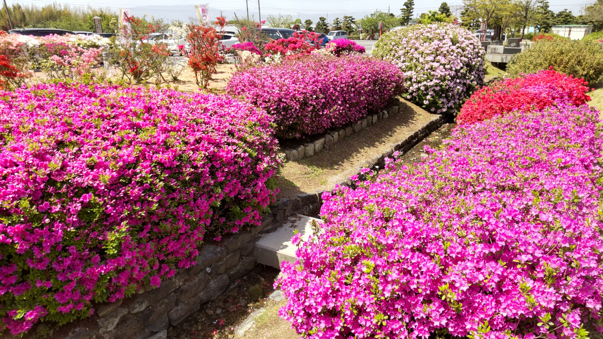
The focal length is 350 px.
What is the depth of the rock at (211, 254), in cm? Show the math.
Opposite edges: (196, 264), (224, 249)
Real size ≈ 33.6 cm
Size in the image = √((224 - 196)² + (264 - 249)²) = 32 px
Depth = focal length · real size / size in the image = 350 · 33.6 / 32 = 367.5 cm
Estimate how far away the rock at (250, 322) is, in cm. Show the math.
Opposite edges: (236, 334), (263, 307)
Real size ≈ 35.4 cm
Size in the image = √((263 - 236)² + (334 - 307)²) = 38 px
Depth = focal length · real size / size in the image = 350 · 35.4 / 38 = 326.1 cm
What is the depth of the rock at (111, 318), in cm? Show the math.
Opposite edges: (99, 328), (128, 311)
Real size ≈ 27.4 cm
Size in the image = √((128 - 99)² + (328 - 311)²) = 34 px
Depth = focal length · real size / size in the image = 350 · 27.4 / 34 = 282.1 cm
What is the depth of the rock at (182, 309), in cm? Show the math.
Opposite edges: (169, 320), (199, 299)
Real size ≈ 36.7 cm
Size in the image = √((199 - 169)² + (320 - 299)²) = 37 px
Depth = focal length · real size / size in the image = 350 · 36.7 / 37 = 347.2 cm
